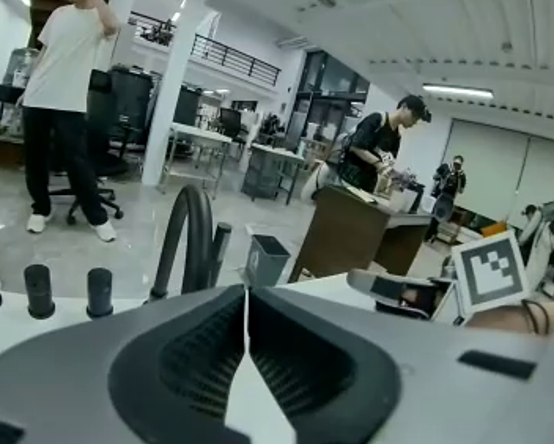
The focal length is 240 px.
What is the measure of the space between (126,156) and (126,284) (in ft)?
6.335

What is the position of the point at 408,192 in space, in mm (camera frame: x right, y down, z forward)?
(750, -142, 1293)

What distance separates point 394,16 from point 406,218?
273.6cm

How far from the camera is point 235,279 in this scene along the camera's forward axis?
163.0 centimetres

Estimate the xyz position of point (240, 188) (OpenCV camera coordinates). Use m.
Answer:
(-0.579, -0.525, 3.687)

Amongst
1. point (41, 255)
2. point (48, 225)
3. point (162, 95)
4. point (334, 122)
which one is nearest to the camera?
point (41, 255)

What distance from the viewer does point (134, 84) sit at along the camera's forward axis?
2208mm

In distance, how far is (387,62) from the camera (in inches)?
138.73

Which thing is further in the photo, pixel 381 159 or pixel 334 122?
pixel 334 122

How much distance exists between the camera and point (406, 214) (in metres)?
1.316

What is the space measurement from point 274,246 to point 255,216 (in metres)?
1.288

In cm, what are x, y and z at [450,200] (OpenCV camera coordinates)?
(288.3, -23.6, 359.4)

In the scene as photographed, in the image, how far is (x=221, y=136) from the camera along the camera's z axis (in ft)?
8.739

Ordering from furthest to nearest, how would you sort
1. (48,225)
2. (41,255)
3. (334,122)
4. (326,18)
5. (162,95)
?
(334,122), (326,18), (162,95), (48,225), (41,255)

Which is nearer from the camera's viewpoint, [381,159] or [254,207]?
[381,159]

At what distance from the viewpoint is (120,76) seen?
2.054 m

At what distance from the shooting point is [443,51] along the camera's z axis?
2566mm

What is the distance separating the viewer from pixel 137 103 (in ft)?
7.754

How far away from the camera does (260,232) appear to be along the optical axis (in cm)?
249.8

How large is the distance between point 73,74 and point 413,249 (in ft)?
8.398

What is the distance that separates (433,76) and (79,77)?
4562 millimetres

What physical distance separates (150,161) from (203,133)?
73.1 centimetres

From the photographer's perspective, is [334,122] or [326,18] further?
[334,122]
